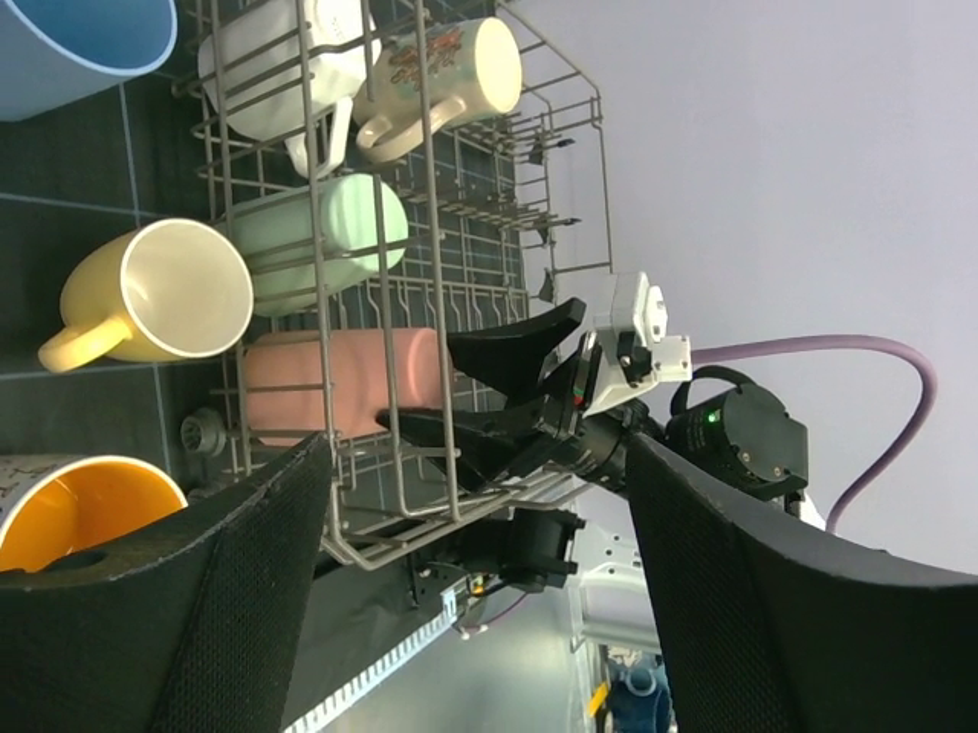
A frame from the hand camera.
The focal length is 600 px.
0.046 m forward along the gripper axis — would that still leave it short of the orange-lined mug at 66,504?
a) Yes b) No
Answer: a)
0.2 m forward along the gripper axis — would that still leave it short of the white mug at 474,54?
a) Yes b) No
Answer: a)
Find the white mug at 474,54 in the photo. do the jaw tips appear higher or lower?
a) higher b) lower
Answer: b)
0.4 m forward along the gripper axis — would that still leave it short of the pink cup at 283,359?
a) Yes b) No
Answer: b)
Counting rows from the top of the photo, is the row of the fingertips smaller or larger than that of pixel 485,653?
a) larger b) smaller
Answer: b)
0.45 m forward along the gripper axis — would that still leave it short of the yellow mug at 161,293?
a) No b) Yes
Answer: a)
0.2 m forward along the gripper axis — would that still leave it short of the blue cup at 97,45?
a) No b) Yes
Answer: b)
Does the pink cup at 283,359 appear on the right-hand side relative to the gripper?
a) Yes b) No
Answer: b)
